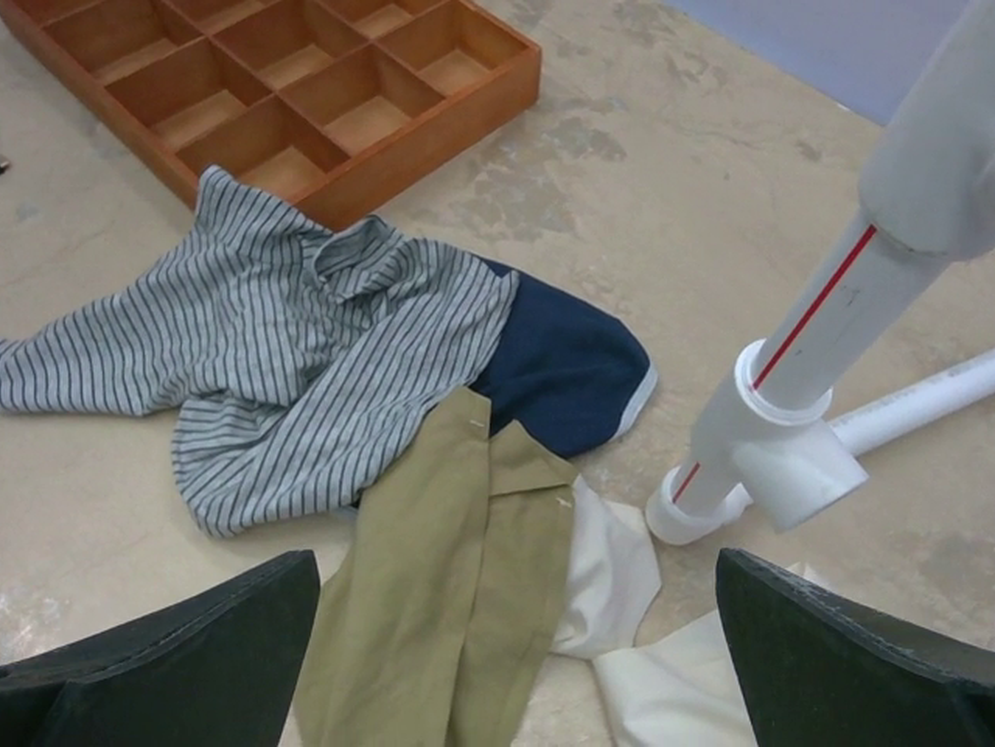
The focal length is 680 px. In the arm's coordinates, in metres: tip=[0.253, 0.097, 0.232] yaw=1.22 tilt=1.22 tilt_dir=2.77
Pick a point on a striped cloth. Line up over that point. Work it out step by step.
Striped cloth: at (297, 330)
Spot straight below the gripper: (498, 656)
Gap right in the image: about -0.120 m
Gap up in the image: about 0.176 m
Image right, in the arm's axes = (cos(yaw), sin(yaw)) = (cos(1.22), sin(1.22)) = (0.344, 0.939)
Image up, in the arm's axes = (-sin(yaw), cos(yaw)) = (-0.939, 0.344)
Move = gap right * image right + gap up * image up = -0.120 * (0.344, 0.939) + 0.176 * (-0.939, 0.344) = (-0.207, -0.052) m
Goal = tip + move = (0.253, 0.097) + (-0.207, -0.052) = (0.046, 0.045) m
Length of the move = sqrt((-0.207)^2 + (-0.052)^2) = 0.213 m
Lined up to begin with (within 0.02 m)? 0.213 >= 0.02, so no
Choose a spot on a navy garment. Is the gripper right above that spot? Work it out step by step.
Navy garment: at (566, 380)
Spot straight below the gripper: (498, 656)
Gap right in the image: about 0.039 m
Gap up in the image: about 0.153 m
Image right, in the arm's axes = (cos(yaw), sin(yaw)) = (cos(1.22), sin(1.22)) = (0.344, 0.939)
Image up, in the arm's axes = (-sin(yaw), cos(yaw)) = (-0.939, 0.344)
Move = gap right * image right + gap up * image up = 0.039 * (0.344, 0.939) + 0.153 * (-0.939, 0.344) = (-0.130, 0.089) m
Goal = tip + move = (0.253, 0.097) + (-0.130, 0.089) = (0.123, 0.186) m
Length of the move = sqrt((-0.130)^2 + 0.089^2) = 0.158 m
Lined up (within 0.02 m)? 0.158 >= 0.02, so no
